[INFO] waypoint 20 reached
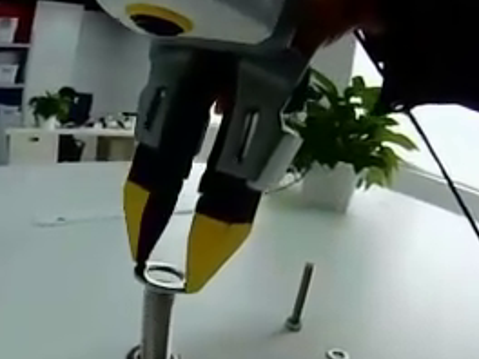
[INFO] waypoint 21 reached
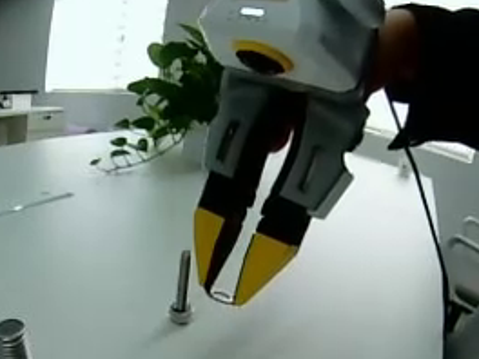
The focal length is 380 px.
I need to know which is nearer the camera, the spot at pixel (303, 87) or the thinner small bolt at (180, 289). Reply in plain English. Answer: It looks like the spot at pixel (303, 87) is nearer.
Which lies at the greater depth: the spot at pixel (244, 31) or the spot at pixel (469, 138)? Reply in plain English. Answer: My answer is the spot at pixel (469, 138).
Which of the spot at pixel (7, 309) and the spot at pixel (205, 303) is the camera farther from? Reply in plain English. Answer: The farther one is the spot at pixel (205, 303).
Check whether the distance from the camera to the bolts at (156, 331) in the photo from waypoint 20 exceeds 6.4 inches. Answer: Yes
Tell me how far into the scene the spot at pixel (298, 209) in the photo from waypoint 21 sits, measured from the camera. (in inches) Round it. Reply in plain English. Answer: 8 inches.
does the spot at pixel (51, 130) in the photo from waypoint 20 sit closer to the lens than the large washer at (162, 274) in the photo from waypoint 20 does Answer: No
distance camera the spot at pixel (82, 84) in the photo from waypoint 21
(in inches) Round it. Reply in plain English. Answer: Somewhere near 151 inches.
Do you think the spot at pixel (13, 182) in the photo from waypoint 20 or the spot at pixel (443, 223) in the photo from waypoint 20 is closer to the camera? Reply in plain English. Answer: The spot at pixel (13, 182) in the photo from waypoint 20, by the look of it.
